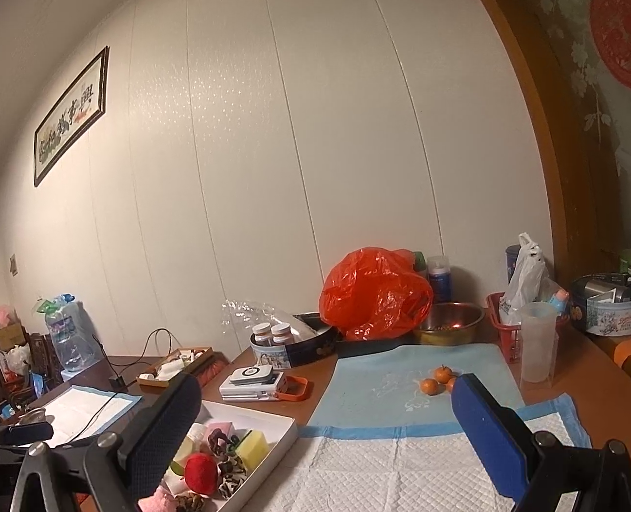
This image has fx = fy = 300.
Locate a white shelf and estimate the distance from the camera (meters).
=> can't see any white shelf
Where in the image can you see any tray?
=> (280, 450)
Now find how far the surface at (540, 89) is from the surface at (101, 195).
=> about 1.858m
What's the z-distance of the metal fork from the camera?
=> metal fork not found
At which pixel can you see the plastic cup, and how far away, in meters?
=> (537, 342), 0.398m
